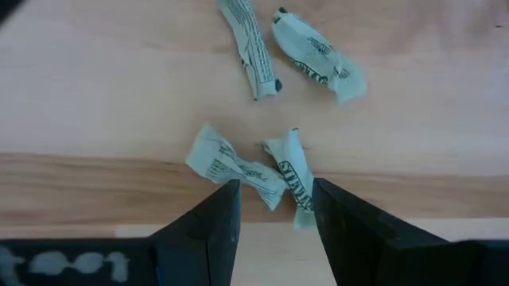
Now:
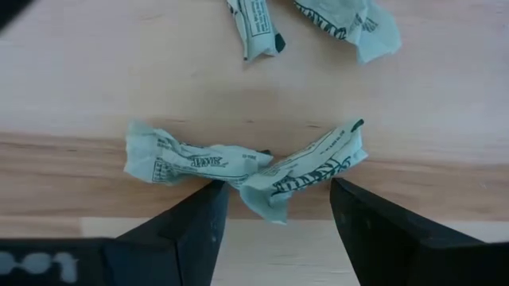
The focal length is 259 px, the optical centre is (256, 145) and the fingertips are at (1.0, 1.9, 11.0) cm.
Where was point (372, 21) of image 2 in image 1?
[345, 70]
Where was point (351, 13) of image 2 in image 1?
[331, 66]
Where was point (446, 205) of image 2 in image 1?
[401, 205]
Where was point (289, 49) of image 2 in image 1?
[285, 89]
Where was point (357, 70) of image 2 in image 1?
[336, 107]
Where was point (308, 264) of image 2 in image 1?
[298, 257]
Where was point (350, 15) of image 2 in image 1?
[330, 68]
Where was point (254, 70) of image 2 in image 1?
[260, 105]
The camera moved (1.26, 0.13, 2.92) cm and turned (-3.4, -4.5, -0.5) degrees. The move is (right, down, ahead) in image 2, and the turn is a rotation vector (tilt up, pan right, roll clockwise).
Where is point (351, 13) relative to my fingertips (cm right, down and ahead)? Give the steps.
In image 1: (331, 66)
Lens distortion: small
Corrected for the turn = (331, 66) rotated by (3.4, 4.5, 0.5) degrees = (356, 47)
Shift in y = 47 - 13 = 34 px
Pixels from centre = 47 - 145 = -98 px
Depth = (focal length × move down - pixels from centre × move ahead) / shift = (259 × 0.13 - (-98) × 2.92) / 34 = (33.67 - (-286.16)) / 34 = 319.83 / 34 = 9.4 cm
Right of the camera = (x - centre x) × depth / focal length = (351 - 256) × 9.4 / 259 = 3.4 cm
Down from the camera = (y - centre y) × depth / focal length = (13 - 145) × 9.4 / 259 = -4.8 cm
From the fingertips = (right, down, depth) - fingertips = (3.4, -4.8, 9.4) - (1.0, 1.9, 11.0) = (2.4, -6.7, -1.6) cm
Between the fingers? no
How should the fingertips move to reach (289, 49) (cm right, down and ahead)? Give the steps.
In image 1: (285, 89)
Lens distortion: small
Corrected for the turn = (285, 89) rotated by (3.4, 4.5, 0.5) degrees = (307, 72)
Shift in y = 72 - 49 = 23 px
Pixels from centre = 72 - 145 = -73 px
Depth = (focal length × move down - pixels from centre × move ahead) / shift = (259 × 0.13 - (-73) × 2.92) / 23 = (33.67 - (-213.16)) / 23 = 246.83 / 23 = 10.7 cm
Right of the camera = (x - centre x) × depth / focal length = (289 - 256) × 10.7 / 259 = 1.4 cm
Down from the camera = (y - centre y) × depth / focal length = (49 - 145) × 10.7 / 259 = -4.0 cm
From the fingertips = (right, down, depth) - fingertips = (1.4, -4.0, 10.7) - (1.0, 1.9, 11.0) = (0.4, -5.9, -0.3) cm
Between the fingers? no
